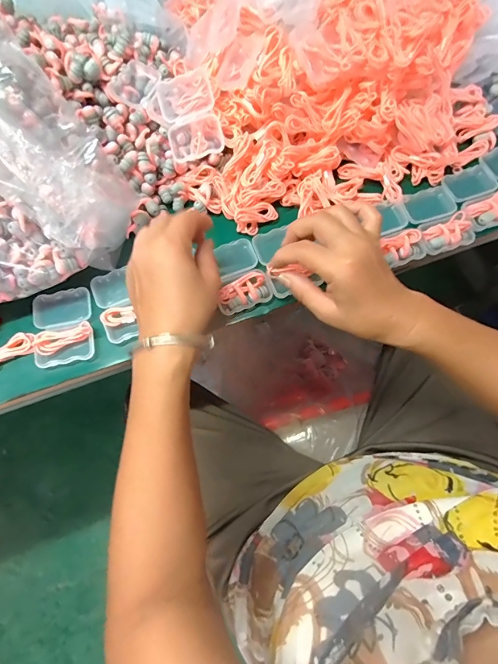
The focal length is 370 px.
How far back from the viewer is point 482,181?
0.42m

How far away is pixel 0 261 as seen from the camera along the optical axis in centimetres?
31.2

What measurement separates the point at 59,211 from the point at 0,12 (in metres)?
0.28

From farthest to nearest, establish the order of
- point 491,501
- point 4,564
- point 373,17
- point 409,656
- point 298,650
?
point 4,564 → point 373,17 → point 491,501 → point 298,650 → point 409,656

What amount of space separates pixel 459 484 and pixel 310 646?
0.21 metres

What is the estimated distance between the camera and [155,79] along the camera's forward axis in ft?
1.30

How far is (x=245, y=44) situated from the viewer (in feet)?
1.25

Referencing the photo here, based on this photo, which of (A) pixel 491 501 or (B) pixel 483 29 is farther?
(B) pixel 483 29

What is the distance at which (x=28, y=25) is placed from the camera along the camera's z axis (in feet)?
1.28

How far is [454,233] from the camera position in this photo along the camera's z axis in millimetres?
381

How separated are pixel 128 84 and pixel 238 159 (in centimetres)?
14.5

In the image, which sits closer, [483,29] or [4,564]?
[483,29]

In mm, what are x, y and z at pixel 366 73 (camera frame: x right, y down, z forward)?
(119, -261, 369)

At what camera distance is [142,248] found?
0.28 metres

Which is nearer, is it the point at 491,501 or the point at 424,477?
the point at 491,501

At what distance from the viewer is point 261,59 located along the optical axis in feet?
1.23

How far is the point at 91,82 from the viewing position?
1.272 feet

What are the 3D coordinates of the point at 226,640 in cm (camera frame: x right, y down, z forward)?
(-1.5, 20.2, 23.9)

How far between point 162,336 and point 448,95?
0.42 meters

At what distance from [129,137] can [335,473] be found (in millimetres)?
439

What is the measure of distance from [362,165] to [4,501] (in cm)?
115.6

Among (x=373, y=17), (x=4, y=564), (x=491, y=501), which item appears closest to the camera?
(x=491, y=501)

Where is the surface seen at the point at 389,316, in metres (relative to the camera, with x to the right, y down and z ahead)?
(0.113, -0.013, 0.294)
